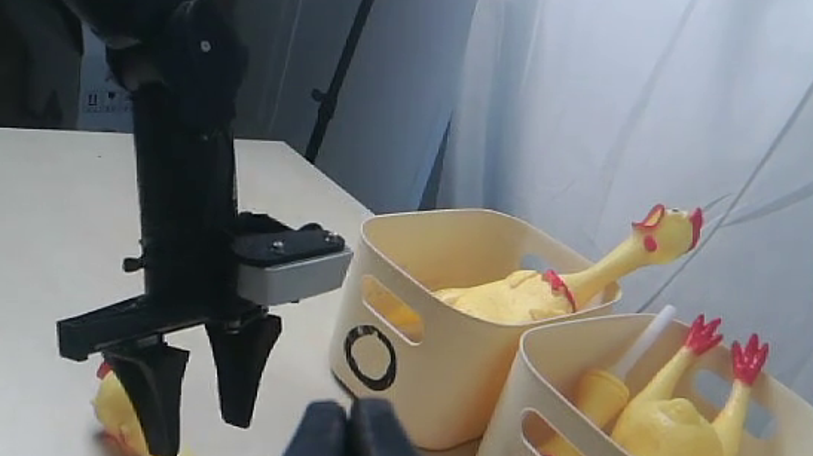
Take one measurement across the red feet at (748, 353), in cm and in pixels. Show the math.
True size ≈ 4.2 cm
Opposite edges: (736, 378), (757, 336)
Size in pixels = √((757 − 736)² + (378 − 336)²) = 47 px
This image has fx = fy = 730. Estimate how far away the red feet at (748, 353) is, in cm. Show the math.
Depth = focal length × true size / size in pixels = 730 × 4.2 / 47 = 65.2 cm
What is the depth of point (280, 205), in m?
0.981
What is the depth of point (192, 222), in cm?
33.9
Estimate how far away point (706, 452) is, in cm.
54.5
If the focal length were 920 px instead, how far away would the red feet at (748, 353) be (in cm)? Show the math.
Depth = focal length × true size / size in pixels = 920 × 4.2 / 47 = 82.2 cm
